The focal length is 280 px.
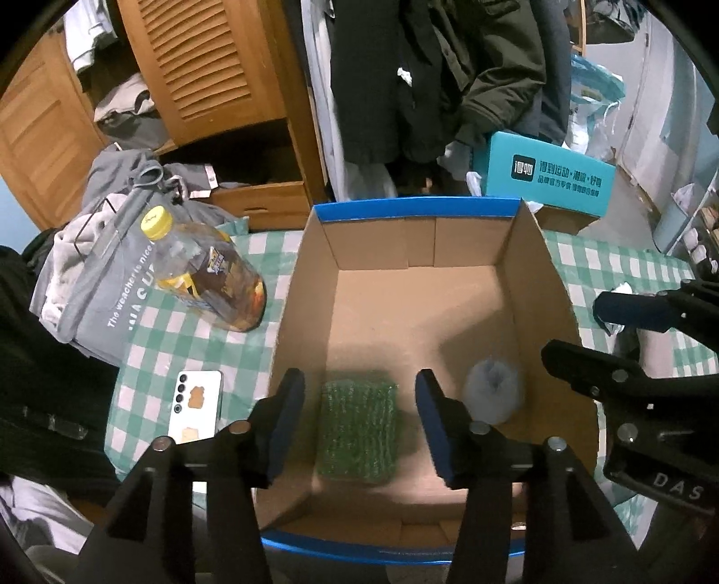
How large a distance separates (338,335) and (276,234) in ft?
0.628

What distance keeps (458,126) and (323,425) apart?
0.596 metres

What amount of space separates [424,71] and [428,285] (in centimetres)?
42.0

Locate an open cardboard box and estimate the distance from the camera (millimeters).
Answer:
(532,287), 232 millimeters

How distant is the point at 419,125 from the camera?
0.458 m

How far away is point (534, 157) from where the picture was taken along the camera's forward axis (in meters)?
0.399

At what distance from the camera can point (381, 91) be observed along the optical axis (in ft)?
1.316

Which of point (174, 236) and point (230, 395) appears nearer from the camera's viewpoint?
point (174, 236)

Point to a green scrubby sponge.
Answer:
[357,431]

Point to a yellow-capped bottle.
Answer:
(206, 274)

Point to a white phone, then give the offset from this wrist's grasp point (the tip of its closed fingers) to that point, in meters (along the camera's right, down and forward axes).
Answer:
(197, 406), offset (-0.199, 0.093, 0.152)

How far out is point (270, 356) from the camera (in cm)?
32.4

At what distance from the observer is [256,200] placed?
783 millimetres

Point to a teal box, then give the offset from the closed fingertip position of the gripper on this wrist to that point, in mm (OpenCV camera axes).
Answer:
(550,179), offset (392, -285, 288)

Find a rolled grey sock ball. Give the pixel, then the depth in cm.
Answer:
[493, 395], 20.8 cm

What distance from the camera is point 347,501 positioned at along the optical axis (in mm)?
217

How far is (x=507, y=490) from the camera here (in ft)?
0.160

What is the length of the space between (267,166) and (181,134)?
446 mm

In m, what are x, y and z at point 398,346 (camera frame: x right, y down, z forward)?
(0.045, 0.048, 0.298)

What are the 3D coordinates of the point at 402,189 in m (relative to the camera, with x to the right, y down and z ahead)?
(0.140, -0.358, 0.811)

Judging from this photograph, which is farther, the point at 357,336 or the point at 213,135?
the point at 213,135

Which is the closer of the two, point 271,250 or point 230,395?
point 230,395

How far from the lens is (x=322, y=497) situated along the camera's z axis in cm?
22.1
